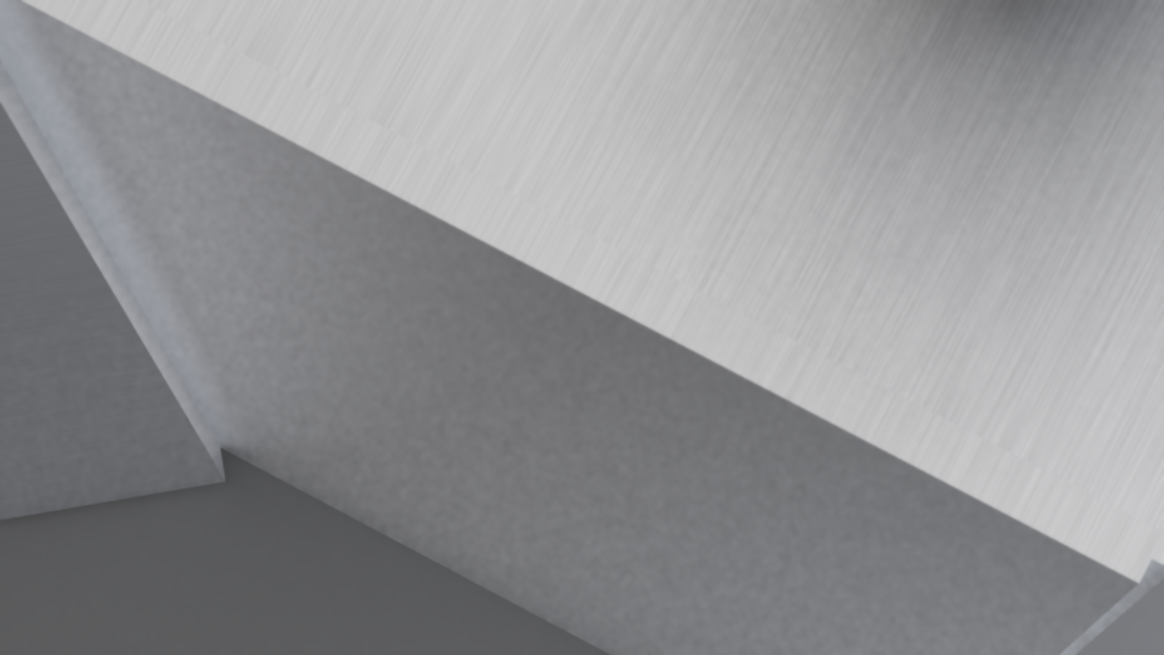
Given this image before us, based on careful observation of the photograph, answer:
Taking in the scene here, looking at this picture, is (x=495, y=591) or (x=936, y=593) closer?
(x=936, y=593)

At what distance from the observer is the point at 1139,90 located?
0.551 m

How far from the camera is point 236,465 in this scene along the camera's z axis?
98.1cm

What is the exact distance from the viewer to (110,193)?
680mm

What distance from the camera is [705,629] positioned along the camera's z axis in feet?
2.714

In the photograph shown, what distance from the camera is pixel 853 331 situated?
1.784ft

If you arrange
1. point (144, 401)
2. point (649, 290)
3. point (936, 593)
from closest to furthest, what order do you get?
point (649, 290), point (936, 593), point (144, 401)

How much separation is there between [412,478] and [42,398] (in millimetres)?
84

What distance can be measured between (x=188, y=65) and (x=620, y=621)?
1.194 ft

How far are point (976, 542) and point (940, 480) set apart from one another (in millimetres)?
34

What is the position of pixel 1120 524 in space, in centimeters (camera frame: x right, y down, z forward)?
(7.7, 2.8, 53.8)

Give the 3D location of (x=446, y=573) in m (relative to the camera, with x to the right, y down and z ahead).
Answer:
(-0.035, 0.064, 0.975)

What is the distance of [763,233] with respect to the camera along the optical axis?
54.7cm

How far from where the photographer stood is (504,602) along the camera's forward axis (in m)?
0.974

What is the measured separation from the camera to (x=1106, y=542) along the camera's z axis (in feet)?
1.763

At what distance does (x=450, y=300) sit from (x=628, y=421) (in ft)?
0.136

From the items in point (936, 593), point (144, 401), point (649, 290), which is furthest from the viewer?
point (144, 401)

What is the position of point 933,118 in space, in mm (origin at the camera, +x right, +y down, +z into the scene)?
(52, -31, 550)

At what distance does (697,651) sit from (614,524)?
13.0 centimetres

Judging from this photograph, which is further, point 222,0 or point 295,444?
point 295,444

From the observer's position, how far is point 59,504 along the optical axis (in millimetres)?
967

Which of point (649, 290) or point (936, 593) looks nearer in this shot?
point (649, 290)

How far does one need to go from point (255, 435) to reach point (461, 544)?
0.058m
